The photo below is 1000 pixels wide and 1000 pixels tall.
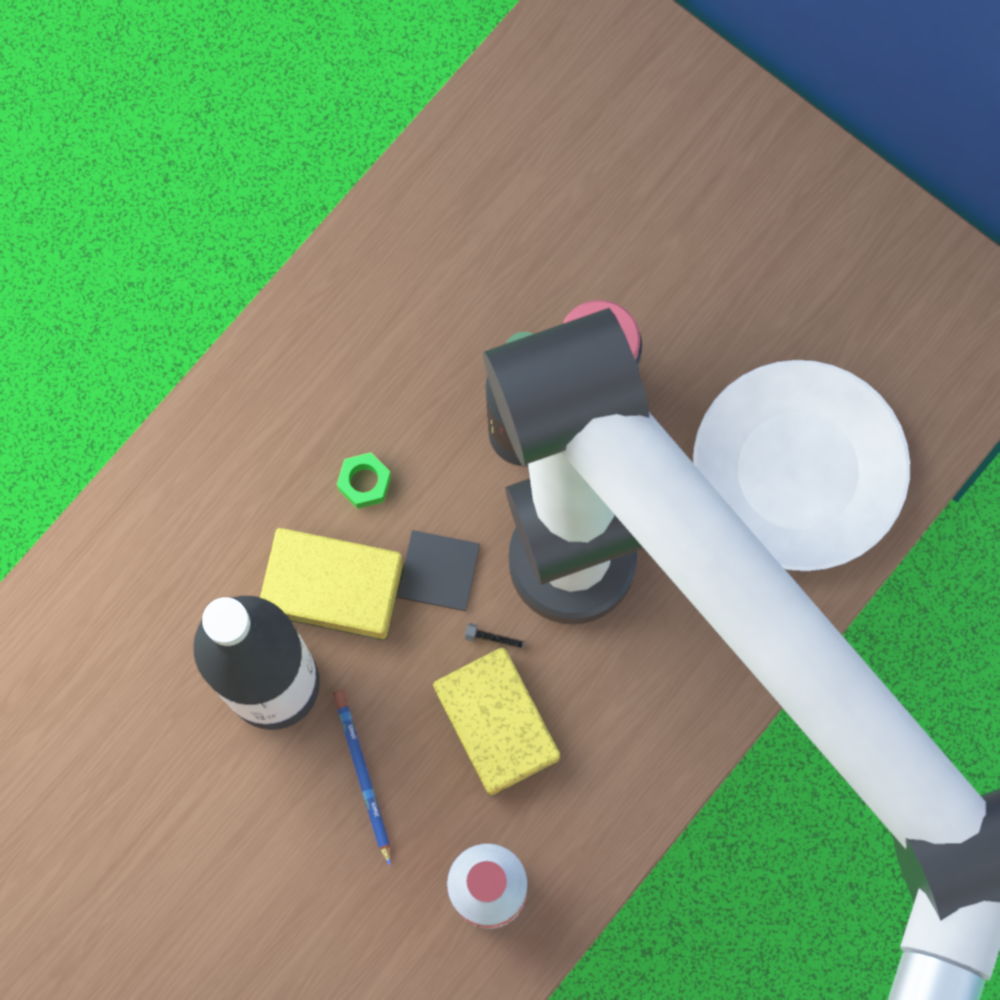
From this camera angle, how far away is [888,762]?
144.8cm

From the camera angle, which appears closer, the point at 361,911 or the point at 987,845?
the point at 987,845

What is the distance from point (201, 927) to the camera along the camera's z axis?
1783 millimetres

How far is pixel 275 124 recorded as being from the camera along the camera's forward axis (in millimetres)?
2679

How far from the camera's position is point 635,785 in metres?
1.80

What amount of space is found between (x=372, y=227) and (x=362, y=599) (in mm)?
329

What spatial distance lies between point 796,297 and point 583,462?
1.697ft

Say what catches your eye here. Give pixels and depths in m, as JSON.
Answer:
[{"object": "bolt", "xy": [492, 637], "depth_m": 1.822}]

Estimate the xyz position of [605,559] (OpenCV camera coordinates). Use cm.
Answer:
(7.8, 4.4, 166.1)

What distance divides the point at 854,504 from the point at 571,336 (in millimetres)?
499

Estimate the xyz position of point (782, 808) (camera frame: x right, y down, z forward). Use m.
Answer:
(0.312, 0.340, 2.493)

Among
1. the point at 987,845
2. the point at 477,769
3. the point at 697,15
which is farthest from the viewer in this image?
the point at 697,15

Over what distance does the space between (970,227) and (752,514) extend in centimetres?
31.3

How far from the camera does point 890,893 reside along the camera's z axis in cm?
247.2

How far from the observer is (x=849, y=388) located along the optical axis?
1.85 metres

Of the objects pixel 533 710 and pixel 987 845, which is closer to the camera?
pixel 987 845

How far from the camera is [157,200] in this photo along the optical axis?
8.724 feet

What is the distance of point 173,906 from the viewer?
178.7cm
